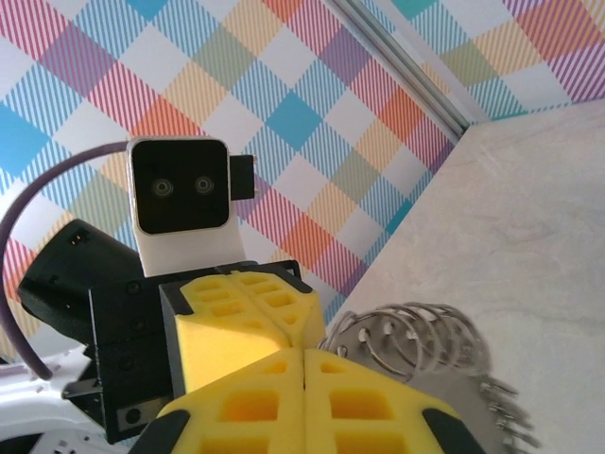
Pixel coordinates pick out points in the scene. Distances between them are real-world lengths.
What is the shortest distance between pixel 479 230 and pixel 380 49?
0.435 meters

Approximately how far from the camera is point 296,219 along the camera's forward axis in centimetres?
76.6

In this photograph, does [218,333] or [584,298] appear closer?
[218,333]

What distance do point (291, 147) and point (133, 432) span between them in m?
0.644

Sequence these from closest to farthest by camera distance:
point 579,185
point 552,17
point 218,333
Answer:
point 218,333, point 579,185, point 552,17

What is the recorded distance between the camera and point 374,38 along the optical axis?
2.470 feet

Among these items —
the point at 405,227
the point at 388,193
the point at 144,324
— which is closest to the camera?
the point at 144,324

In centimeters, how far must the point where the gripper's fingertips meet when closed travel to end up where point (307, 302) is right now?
3.5

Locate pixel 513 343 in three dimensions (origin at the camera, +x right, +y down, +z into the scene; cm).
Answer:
(24.4, 13.1, 41.7)

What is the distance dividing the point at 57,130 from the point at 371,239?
63.7 centimetres

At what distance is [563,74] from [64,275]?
2.333ft

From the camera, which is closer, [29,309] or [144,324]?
[144,324]

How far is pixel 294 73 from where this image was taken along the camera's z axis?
733 millimetres

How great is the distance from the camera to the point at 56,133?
625mm

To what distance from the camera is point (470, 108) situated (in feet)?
2.571

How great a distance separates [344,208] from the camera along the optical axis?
79.7 cm

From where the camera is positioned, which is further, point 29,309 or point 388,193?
point 388,193

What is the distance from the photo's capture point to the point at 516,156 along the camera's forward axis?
0.613 m

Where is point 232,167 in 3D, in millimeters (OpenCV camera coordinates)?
(-31, -29, 176)

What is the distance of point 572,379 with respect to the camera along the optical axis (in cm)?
35.0

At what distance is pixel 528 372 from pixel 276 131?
0.565 meters

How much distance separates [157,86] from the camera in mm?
664

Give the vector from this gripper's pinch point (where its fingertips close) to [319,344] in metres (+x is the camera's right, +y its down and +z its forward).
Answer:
(0.005, 0.000, 0.020)

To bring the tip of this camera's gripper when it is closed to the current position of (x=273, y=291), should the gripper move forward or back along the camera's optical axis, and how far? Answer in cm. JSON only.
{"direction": "forward", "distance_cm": 4.4}

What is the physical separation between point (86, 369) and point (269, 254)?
1.584 ft

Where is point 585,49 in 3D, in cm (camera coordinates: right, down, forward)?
(40.7, -25.3, 52.2)

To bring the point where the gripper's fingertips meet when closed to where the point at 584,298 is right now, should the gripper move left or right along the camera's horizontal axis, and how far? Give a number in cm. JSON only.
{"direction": "right", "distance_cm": 30.0}
